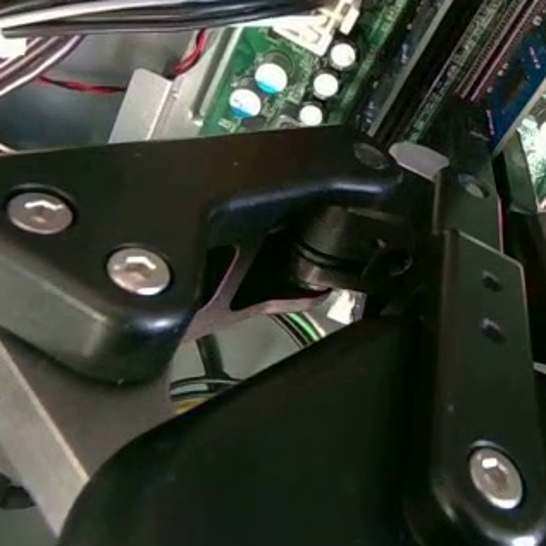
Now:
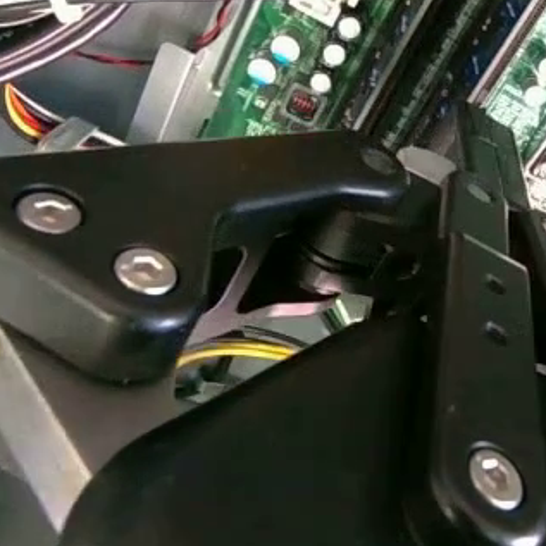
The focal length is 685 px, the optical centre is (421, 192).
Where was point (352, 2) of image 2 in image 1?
[345, 28]
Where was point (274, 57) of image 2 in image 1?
[259, 87]
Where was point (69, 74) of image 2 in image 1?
[36, 101]
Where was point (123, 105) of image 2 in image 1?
[95, 136]
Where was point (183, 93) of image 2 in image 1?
[160, 124]
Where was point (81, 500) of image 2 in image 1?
on the gripper
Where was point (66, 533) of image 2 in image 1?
on the gripper
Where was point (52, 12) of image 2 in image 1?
out of view
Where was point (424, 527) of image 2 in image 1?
on the gripper
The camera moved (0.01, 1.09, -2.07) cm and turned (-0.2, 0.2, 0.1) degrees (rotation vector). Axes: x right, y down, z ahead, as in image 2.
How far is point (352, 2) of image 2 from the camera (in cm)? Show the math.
Match in image 1: (345, 28)
Lens distortion: small
With the camera's turn undone = (345, 28) rotated by (0.2, -0.2, -0.1) degrees = (342, 26)
Shift in y = 26 − 2 = 24 px
Pixels from centre = 26 − 192 = -166 px
Depth = (focal length × move down − pixels from centre × move ahead) ÷ shift = (685 × 1.09 − (-166) × (-2.07)) ÷ 24 = (746.65 − 343.62) ÷ 24 = 403.03 ÷ 24 = 16.8 cm
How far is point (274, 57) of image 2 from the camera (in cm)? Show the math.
Match in image 1: (259, 87)
Lens distortion: small
With the camera's turn undone = (259, 87) rotated by (0.2, -0.2, -0.1) degrees = (256, 85)
Shift in y = 85 − 57 = 28 px
Pixels from centre = 85 − 192 = -107 px
Depth = (focal length × move down − pixels from centre × move ahead) ÷ shift = (685 × 1.09 − (-107) × (-2.07)) ÷ 28 = (746.65 − 221.49) ÷ 28 = 525.16 ÷ 28 = 18.8 cm
